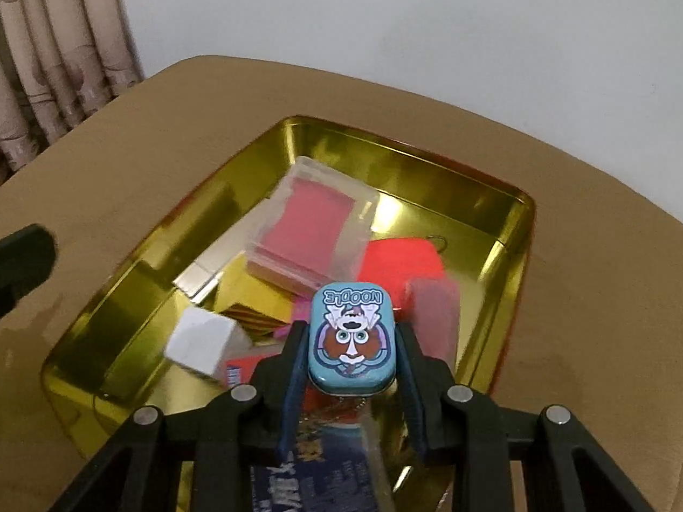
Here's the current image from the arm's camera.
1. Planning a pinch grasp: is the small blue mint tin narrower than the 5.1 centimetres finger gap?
Yes.
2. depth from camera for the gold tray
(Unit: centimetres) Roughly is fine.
Roughly 16 centimetres.
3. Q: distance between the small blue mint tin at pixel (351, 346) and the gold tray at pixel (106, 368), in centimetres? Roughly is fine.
Roughly 18 centimetres.
